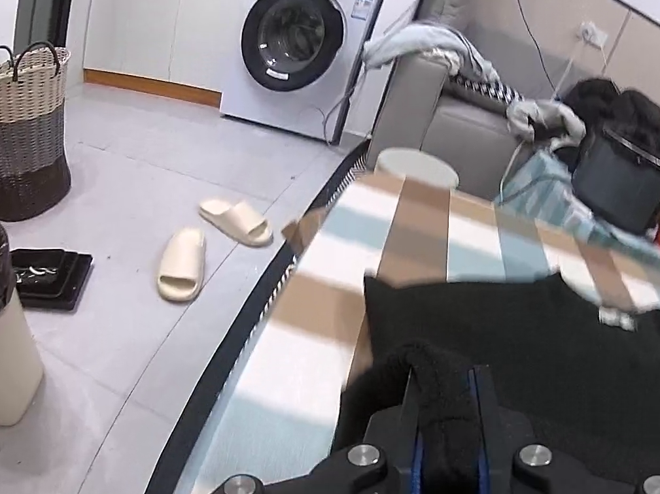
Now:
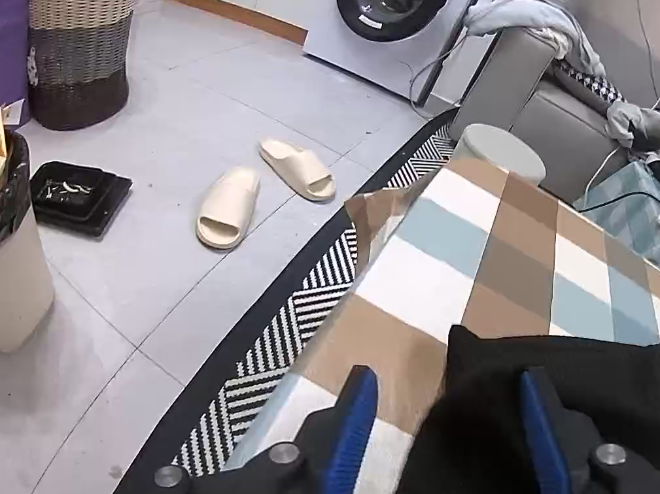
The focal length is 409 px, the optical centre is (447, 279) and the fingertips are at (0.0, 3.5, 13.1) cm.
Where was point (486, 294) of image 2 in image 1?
[393, 261]
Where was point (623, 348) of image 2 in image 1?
[512, 281]
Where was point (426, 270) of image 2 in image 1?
[345, 253]
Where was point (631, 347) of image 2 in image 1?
[521, 285]
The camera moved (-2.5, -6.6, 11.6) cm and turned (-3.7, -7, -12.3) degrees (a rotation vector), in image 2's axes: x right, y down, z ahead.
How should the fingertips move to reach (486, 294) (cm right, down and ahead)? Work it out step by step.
Same point in image 1: (393, 261)
Lens distortion: small
With the camera's turn undone = (393, 261) rotated by (3.7, 7, 12.3) degrees = (451, 229)
Parallax in y = 229 - 294 = -65 px
Pixels from centre = 229 - 279 = -50 px
Depth = (focal length * move down - pixels from centre * move ahead) / parallax = (409 * (-6.6) - (-50) * 11.6) / (-65) = (-2699.4 - (-580)) / (-65) = -2119.4 / (-65) = 32.6 cm
Right of the camera = (x - centre x) * depth / focal length = (486 - 447) * 32.6 / 409 = 3.1 cm
Down from the camera = (y - centre y) * depth / focal length = (294 - 279) * 32.6 / 409 = 1.2 cm
From the fingertips = (right, down, depth) - fingertips = (3.1, 1.2, 32.6) - (0.0, 3.5, 13.1) = (3.1, -2.3, 19.5) cm
Between the fingers? no
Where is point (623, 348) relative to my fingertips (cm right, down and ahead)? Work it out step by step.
Same point in image 1: (512, 281)
Lens distortion: too large to triangulate
Estimated depth ≈ 33.0 cm
Right of the camera ≈ 15.4 cm
Down from the camera ≈ 6.0 cm
From the fingertips = (right, down, depth) - fingertips = (15.4, 6.0, 33.0) - (0.0, 3.5, 13.1) = (15.4, 2.5, 19.9) cm
Between the fingers? no
